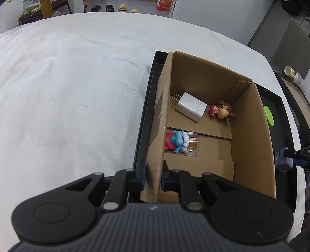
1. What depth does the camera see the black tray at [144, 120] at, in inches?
It's roughly 9.2 in from the lens.
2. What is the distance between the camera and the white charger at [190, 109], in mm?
230 mm, roughly.
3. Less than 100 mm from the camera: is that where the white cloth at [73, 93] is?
No.
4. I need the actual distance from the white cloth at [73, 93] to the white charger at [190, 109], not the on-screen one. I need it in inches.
Best guess: 8.8 in.
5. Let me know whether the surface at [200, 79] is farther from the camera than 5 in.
Yes.
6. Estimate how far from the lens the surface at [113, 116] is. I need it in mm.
I'd estimate 239 mm.
